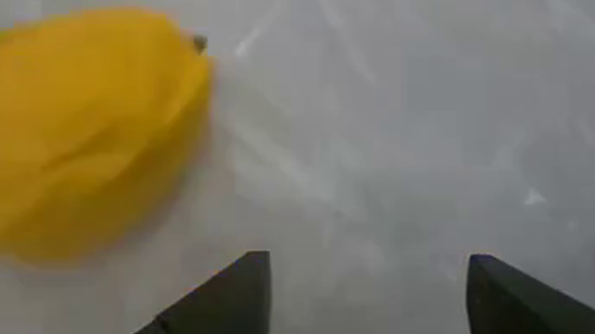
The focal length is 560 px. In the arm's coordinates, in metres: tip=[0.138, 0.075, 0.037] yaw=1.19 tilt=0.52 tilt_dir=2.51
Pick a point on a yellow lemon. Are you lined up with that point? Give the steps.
Yellow lemon: pixel (63, 127)
Spot straight below the gripper: (331, 268)
Gap right in the image: about -0.062 m
Gap up in the image: about 0.029 m
Image right, in the arm's axes = (cos(yaw), sin(yaw)) = (cos(1.19), sin(1.19)) = (0.372, 0.928)
Image up, in the arm's axes = (-sin(yaw), cos(yaw)) = (-0.928, 0.372)
Move = gap right * image right + gap up * image up = -0.062 * (0.372, 0.928) + 0.029 * (-0.928, 0.372) = (-0.050, -0.047) m
Target = tip + move = (0.138, 0.075) + (-0.050, -0.047) = (0.088, 0.028) m
Length of the move = sqrt((-0.050)^2 + (-0.047)^2) = 0.069 m
Lined up (within 0.02 m)? 0.069 >= 0.02, so no
